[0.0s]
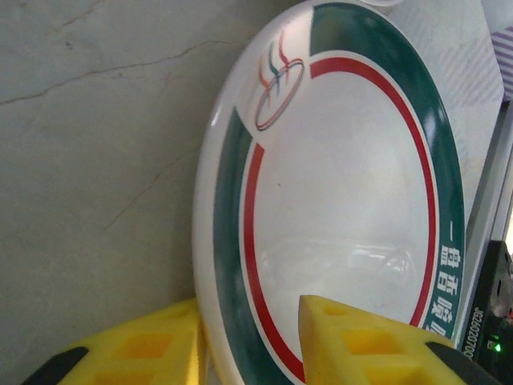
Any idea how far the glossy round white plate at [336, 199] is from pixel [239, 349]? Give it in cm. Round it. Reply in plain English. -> It's about 7 cm.
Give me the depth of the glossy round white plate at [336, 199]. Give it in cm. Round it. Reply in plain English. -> Somewhere near 13 cm.
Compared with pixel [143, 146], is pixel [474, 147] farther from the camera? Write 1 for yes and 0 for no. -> 1
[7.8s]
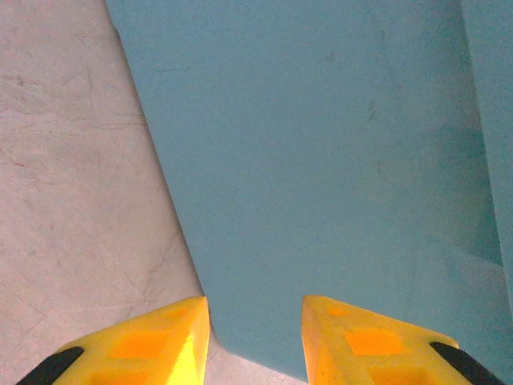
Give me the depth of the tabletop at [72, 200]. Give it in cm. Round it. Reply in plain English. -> Around 16 cm.
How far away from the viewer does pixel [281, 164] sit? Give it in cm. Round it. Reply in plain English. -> Its depth is about 13 cm.
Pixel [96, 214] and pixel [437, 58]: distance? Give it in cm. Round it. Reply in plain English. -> Approximately 17 cm.
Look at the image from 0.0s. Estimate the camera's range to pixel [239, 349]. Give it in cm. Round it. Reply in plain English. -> The depth is 9 cm.
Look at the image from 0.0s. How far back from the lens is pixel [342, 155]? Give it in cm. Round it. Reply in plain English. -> Depth: 13 cm.
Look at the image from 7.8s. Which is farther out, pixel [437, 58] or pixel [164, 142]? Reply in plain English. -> That would be pixel [164, 142].
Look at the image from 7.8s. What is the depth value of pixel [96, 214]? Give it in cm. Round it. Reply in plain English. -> That's 17 cm.
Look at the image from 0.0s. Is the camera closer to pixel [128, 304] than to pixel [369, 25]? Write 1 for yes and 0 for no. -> 1
